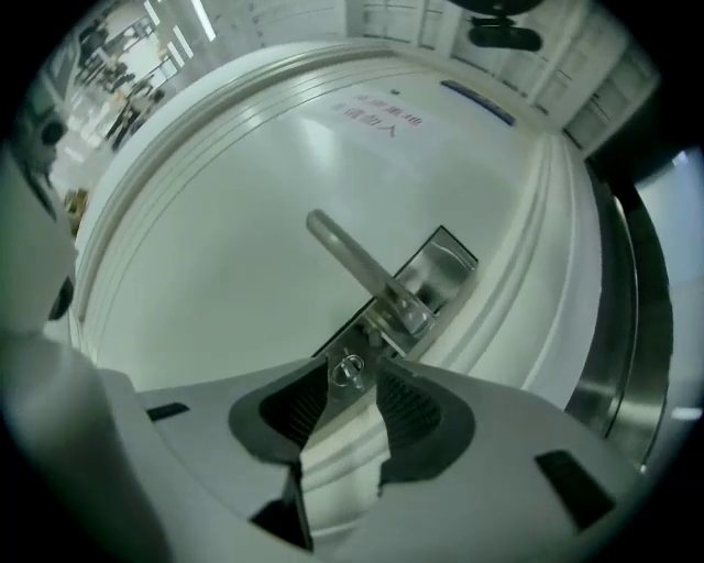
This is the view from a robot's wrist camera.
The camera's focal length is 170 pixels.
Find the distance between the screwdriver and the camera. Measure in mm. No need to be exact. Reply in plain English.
This image doesn't seem to have a screwdriver in it.
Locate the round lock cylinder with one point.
(x=349, y=370)
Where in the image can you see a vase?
I don't see a vase.
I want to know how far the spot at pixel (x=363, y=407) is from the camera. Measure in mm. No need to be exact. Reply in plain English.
151 millimeters or so.
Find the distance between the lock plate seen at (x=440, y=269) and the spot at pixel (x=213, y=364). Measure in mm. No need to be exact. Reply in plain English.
317 millimeters or so.
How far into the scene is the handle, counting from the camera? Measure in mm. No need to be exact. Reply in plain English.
The depth is 126 millimeters.
